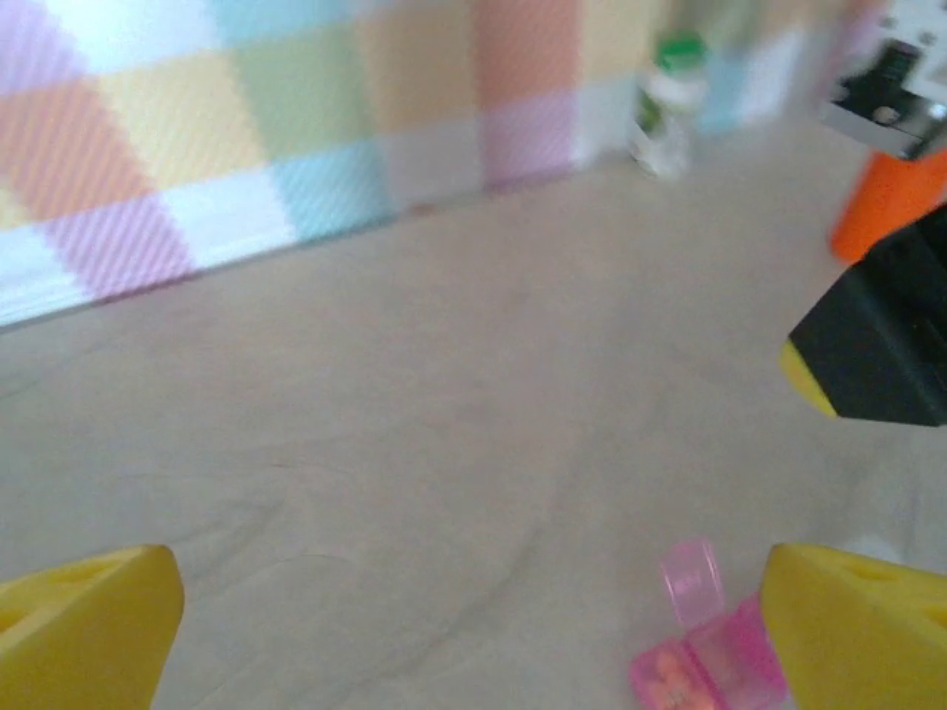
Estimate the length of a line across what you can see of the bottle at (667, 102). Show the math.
Actual span ≈ 5.2 cm
Edges: (638, 96), (698, 110)
Span in the image = √((698 - 638)² + (110 - 96)²) = 62 px
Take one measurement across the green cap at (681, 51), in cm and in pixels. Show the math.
Actual span ≈ 4.0 cm
Edges: (655, 57), (704, 47)
Span in the image = √((704 - 655)² + (57 - 47)²) = 50 px
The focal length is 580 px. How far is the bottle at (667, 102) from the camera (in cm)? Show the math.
Distance from the camera = focal length × actual span / span in the image = 580 × 5.2 / 62 = 48.6 cm
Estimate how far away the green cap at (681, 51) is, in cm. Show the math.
Distance from the camera = focal length × actual span / span in the image = 580 × 4.0 / 50 = 46.4 cm
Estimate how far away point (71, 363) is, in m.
0.44
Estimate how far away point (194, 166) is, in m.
0.44
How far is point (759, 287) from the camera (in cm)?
43.3
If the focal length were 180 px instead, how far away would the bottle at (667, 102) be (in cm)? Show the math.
Distance from the camera = focal length × actual span / span in the image = 180 × 5.2 / 62 = 15.1 cm
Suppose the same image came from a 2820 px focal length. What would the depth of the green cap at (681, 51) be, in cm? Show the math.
Distance from the camera = focal length × actual span / span in the image = 2820 × 4.0 / 50 = 225.6 cm
